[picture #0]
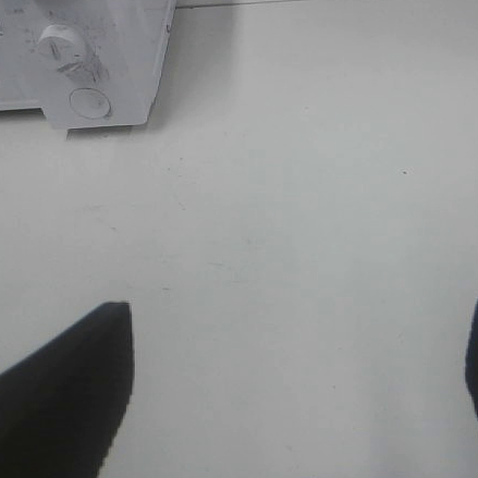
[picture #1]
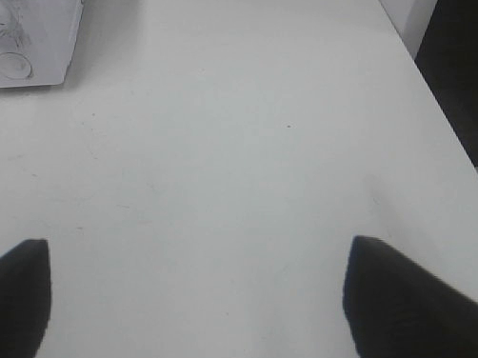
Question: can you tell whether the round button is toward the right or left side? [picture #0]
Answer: left

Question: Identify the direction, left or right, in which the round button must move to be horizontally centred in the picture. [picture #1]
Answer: right

